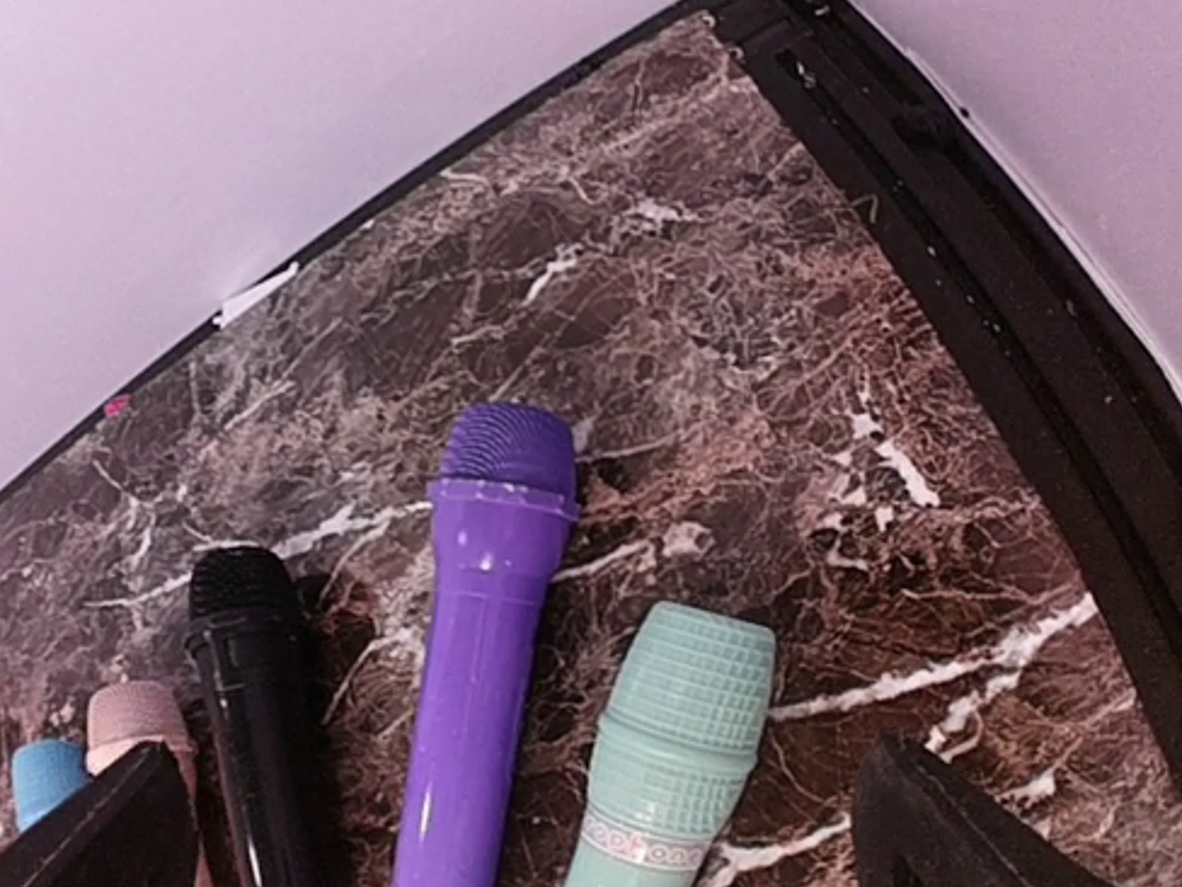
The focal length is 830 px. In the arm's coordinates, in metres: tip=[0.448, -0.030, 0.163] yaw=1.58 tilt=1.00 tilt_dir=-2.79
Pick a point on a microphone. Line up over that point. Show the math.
Microphone: at (681, 720)
Spot straight below the gripper: (761, 773)
Offset right in the image ≈ -0.016 m
Offset up in the image ≈ 0.016 m
Image right, in the arm's axes = (cos(yaw), sin(yaw)) = (cos(1.58), sin(1.58)) = (-0.009, 1.000)
Image up, in the arm's axes = (-sin(yaw), cos(yaw)) = (-1.000, -0.009)
Move = offset right * image right + offset up * image up = -0.016 * (-0.009, 1.000) + 0.016 * (-1.000, -0.009) = (-0.016, -0.016) m
Goal = tip + move = (0.448, -0.030) + (-0.016, -0.016) = (0.432, -0.046) m
Length of the move = sqrt((-0.016)^2 + (-0.016)^2) = 0.023 m
Lined up to begin with (within 0.02 m)? 0.023 >= 0.02, so no
